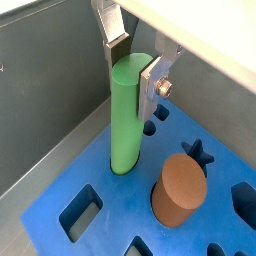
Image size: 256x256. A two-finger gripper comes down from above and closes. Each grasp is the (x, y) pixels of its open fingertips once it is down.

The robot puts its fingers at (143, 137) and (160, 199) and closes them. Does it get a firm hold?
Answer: No

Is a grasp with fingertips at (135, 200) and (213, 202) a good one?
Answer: Yes

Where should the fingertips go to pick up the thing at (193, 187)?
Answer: [[151, 168], [200, 225]]

